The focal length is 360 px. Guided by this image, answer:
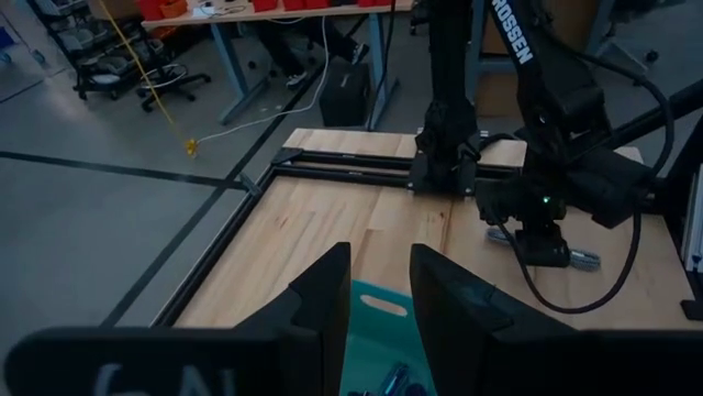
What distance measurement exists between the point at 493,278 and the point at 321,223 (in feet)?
1.049

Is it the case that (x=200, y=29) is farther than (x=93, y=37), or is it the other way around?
(x=200, y=29)

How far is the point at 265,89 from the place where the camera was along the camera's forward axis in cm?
324.9

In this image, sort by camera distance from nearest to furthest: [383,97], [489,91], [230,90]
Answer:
1. [489,91]
2. [383,97]
3. [230,90]

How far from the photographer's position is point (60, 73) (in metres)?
4.267

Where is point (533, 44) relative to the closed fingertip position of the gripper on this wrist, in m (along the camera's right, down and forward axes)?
(0.181, -0.186, 0.267)

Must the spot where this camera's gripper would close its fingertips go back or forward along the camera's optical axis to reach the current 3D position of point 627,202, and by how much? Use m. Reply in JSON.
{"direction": "forward", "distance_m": 0.255}

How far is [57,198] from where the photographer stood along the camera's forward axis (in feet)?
7.980

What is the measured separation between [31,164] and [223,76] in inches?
70.35

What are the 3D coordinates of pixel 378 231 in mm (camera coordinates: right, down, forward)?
(44, 55, 649)

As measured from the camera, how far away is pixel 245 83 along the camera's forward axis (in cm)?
306.2

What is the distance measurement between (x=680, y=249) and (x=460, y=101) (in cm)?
39.7

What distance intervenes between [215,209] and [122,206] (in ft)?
2.274

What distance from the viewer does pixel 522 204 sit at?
19.07 inches

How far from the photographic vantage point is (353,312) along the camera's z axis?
479 millimetres

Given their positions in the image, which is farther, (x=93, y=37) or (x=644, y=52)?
(x=93, y=37)

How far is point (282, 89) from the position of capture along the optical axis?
319.3cm

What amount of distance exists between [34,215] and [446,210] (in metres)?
2.836

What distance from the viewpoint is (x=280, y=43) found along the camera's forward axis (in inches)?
118.12

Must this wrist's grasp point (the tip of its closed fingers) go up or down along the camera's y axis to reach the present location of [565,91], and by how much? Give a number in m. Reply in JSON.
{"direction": "up", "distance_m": 0.132}

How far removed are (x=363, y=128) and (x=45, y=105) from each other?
11.569 feet

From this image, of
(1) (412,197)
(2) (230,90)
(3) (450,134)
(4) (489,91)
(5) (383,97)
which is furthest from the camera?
(2) (230,90)

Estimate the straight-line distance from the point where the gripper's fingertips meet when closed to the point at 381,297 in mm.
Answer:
345

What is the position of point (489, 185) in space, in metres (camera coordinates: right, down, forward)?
(0.203, -0.024, 0.532)

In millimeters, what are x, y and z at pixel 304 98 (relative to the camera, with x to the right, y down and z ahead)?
(-415, -867, 2999)

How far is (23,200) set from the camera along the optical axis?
2468mm
